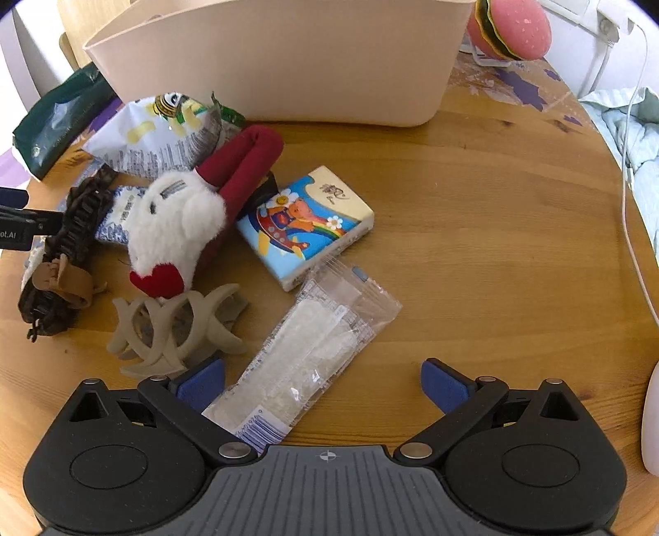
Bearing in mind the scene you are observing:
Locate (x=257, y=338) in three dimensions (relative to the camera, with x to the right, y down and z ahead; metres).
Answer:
(-0.039, 0.026, 0.162)

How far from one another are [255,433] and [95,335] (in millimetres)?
135

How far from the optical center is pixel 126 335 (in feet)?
0.45

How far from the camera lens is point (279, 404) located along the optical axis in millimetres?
141

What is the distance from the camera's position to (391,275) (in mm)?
171

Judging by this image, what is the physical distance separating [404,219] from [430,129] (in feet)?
0.31

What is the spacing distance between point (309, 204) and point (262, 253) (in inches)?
1.47

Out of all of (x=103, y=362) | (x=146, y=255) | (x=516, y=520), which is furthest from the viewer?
(x=103, y=362)

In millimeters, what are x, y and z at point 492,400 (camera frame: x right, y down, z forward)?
(46, 31, 74)

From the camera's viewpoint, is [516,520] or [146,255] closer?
[516,520]

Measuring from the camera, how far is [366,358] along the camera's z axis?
0.16 meters

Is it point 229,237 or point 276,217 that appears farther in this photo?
point 229,237

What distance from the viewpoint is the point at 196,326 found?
0.14 m

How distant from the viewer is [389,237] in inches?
7.05

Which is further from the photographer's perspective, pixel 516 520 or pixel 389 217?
pixel 389 217

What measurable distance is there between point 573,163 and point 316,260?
0.26m

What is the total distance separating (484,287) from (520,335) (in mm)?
37

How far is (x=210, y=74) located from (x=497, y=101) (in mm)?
254

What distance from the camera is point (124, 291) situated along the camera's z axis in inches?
6.91

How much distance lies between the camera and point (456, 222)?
181 mm

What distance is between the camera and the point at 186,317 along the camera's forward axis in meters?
0.15

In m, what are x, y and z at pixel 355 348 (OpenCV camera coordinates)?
(0.013, 0.029, 0.150)

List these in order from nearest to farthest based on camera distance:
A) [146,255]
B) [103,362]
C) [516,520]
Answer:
1. [516,520]
2. [146,255]
3. [103,362]
